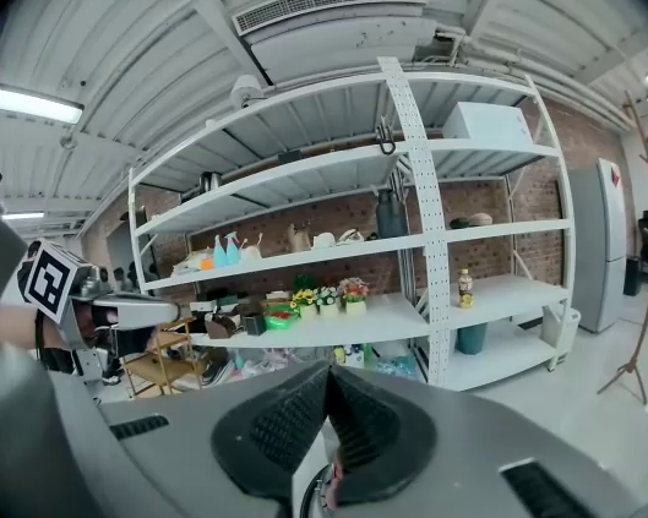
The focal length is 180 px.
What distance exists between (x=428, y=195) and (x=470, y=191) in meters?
0.947

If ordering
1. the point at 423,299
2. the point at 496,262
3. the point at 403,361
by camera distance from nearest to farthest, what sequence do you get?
the point at 423,299 < the point at 403,361 < the point at 496,262

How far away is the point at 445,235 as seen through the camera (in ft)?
2.366

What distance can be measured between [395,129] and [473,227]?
0.995m

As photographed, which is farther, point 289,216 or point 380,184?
point 289,216

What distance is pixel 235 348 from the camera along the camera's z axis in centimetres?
136.3

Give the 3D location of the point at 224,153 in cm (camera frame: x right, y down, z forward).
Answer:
(-73.4, -79.0, 121.1)

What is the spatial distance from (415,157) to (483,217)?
1.471ft

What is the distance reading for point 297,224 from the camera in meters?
1.519

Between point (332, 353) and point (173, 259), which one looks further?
point (173, 259)

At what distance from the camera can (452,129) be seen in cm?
83.0

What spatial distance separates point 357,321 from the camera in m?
0.987

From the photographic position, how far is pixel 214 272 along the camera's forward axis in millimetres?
953

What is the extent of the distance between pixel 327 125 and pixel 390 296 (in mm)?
1288

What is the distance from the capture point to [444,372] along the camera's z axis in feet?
2.497

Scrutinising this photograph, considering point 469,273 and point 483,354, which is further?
point 469,273

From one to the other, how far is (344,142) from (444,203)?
0.916 meters

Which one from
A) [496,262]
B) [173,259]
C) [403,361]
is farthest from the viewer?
[173,259]

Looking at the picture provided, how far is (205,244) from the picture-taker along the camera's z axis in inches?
67.53

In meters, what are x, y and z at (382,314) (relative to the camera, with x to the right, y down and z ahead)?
(0.344, 0.320, 1.021)

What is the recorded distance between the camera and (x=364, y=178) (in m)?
1.095

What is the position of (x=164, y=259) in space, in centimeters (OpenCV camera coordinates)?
(-196.1, -3.8, 190.6)

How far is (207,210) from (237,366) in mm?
1228
